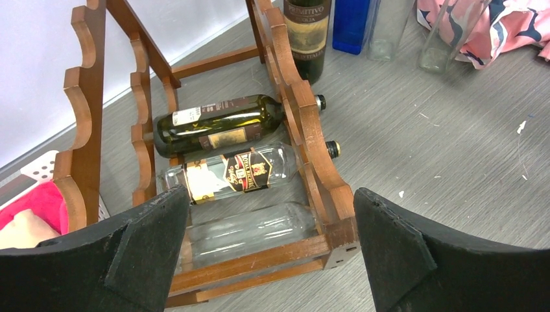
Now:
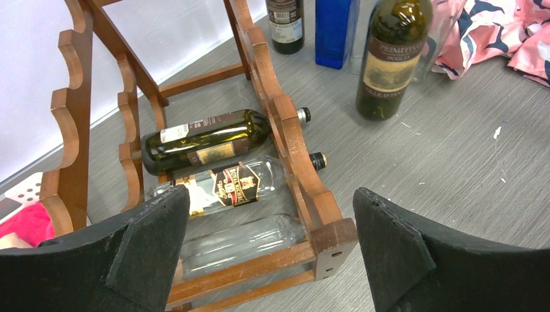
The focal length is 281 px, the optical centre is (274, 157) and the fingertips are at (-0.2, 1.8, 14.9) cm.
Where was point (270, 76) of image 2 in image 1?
[288, 60]
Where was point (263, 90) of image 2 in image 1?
[279, 74]
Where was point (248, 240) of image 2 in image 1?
[257, 226]
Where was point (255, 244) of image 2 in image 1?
[264, 230]
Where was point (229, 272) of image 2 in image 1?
[240, 262]
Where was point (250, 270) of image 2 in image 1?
[262, 261]
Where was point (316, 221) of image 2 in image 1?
[332, 214]
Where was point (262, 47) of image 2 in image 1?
[280, 30]
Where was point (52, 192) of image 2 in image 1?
[65, 173]
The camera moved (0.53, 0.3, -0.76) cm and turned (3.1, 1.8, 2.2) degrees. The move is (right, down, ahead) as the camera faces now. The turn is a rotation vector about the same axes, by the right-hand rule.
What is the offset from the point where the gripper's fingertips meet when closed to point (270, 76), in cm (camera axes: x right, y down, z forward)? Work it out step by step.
Match in image 1: (288, 60)
Lens distortion: small
With the camera's turn undone = (288, 60) rotated by (-3.1, -1.8, -2.2) degrees = (276, 77)
Parallax in x = 276 - 270 = 6 px, too small to triangulate
Depth ≈ 28.0 cm
Right of the camera = (x - centre x) × depth / focal length = (270 - 274) × 28.0 / 281 = -0.4 cm
Down from the camera = (y - centre y) × depth / focal length = (76 - 157) × 28.0 / 281 = -8.1 cm
Offset = (right, down, depth) - fingertips = (-0.4, -8.1, 28.0) - (-0.2, 1.8, 14.9) = (-0.2, -9.9, 13.1) cm
Would closing now pinch that exact spot? no
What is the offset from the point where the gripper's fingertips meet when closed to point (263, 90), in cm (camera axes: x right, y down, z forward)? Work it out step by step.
Match in image 1: (279, 74)
Lens distortion: small
With the camera's turn undone = (279, 74) rotated by (-3.1, -1.8, -2.2) degrees = (267, 90)
Parallax in x = 267 - 263 = 4 px, too small to triangulate
Depth ≈ 28.6 cm
Right of the camera = (x - centre x) × depth / focal length = (263 - 274) × 28.6 / 281 = -1.1 cm
Down from the camera = (y - centre y) × depth / focal length = (90 - 157) × 28.6 / 281 = -6.8 cm
Offset = (right, down, depth) - fingertips = (-1.1, -6.8, 28.6) - (-0.2, 1.8, 14.9) = (-0.9, -8.6, 13.7) cm
Would closing now pinch that exact spot? no
